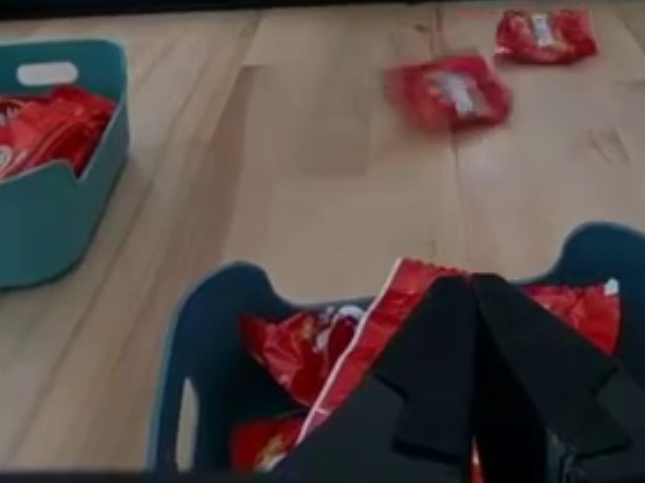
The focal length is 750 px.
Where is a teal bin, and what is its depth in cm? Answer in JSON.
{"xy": [38, 211], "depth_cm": 30.7}
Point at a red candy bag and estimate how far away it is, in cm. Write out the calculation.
Pixel: (539, 38)
Edge pixels: (498, 36), (592, 36)
Span in the image = 592 − 498 = 94 px
True span ≈ 6.6 cm
Distance = focal length × true span ÷ span in the image = 750 × 6.6 ÷ 94 = 52.7 cm
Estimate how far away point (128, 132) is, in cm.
40.3
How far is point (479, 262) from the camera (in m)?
0.330
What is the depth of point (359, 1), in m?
0.621
